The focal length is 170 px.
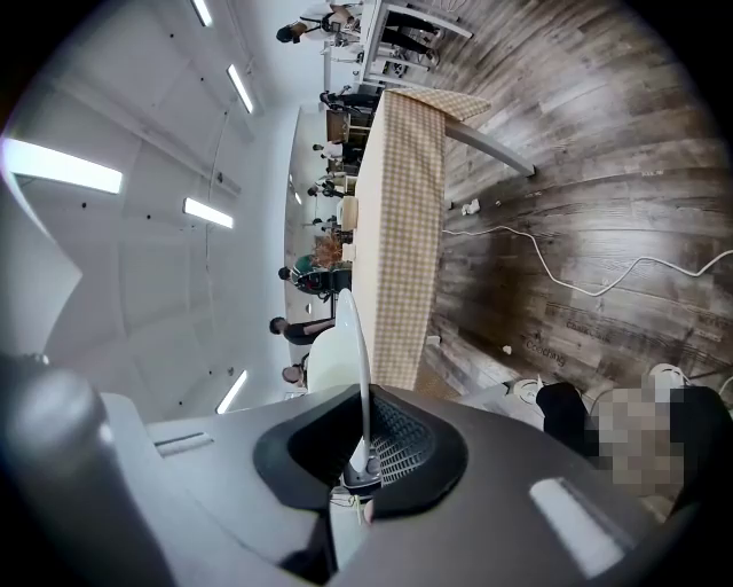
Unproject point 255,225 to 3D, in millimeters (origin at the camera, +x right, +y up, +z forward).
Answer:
(-2594, 1644, 3455)

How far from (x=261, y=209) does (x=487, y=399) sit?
189.79 inches

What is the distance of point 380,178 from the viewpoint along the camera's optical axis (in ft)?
1.311

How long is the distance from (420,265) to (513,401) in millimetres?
881

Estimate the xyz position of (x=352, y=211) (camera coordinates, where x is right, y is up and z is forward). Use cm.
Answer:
(-8.7, 47.6, 91.6)

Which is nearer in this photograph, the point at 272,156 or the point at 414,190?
the point at 414,190

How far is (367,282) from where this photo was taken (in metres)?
0.583

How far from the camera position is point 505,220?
73.4 cm

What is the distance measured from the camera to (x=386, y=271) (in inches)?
17.38

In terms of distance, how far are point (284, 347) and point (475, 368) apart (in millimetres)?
4296

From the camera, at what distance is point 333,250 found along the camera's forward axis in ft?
3.101

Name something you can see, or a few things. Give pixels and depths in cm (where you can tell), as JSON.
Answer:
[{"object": "plate", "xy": [349, 343]}, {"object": "table", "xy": [407, 208], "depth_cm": 41.5}]

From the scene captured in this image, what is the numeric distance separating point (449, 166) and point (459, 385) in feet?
5.529

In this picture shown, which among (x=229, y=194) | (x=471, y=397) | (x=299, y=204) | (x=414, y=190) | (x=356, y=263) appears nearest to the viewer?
(x=414, y=190)

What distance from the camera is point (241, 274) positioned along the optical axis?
355.2 cm

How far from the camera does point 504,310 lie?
77.3 cm

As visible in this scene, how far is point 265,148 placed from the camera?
10.189 feet

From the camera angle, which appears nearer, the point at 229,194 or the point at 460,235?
the point at 460,235
